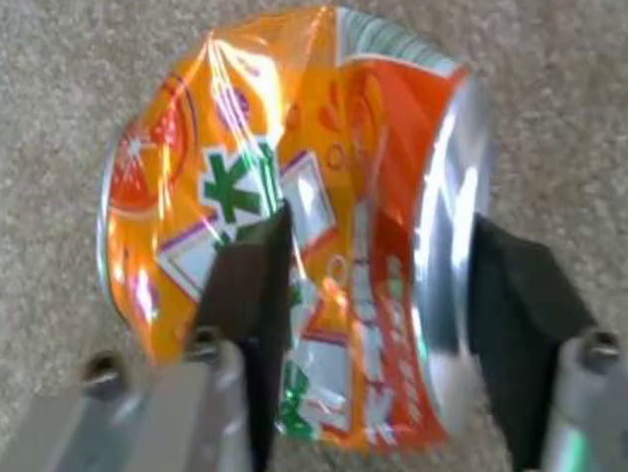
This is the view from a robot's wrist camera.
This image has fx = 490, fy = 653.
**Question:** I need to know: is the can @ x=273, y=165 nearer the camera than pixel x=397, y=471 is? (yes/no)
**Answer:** yes

